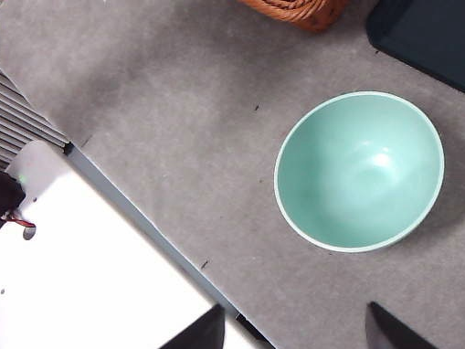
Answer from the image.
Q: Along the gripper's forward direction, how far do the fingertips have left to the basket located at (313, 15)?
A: 30.0 cm
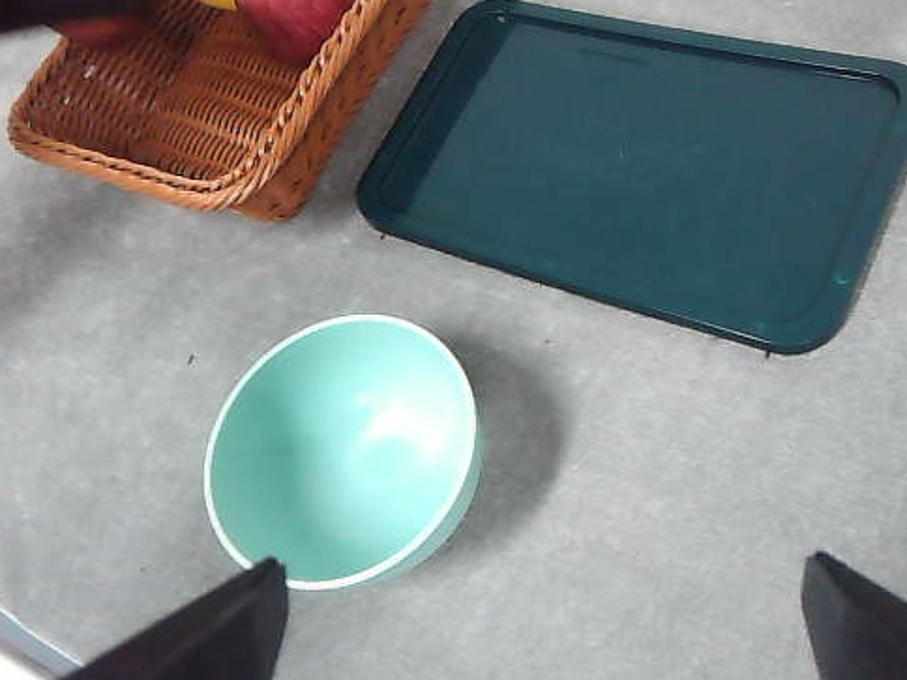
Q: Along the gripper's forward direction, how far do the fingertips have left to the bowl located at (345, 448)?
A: 25.9 cm
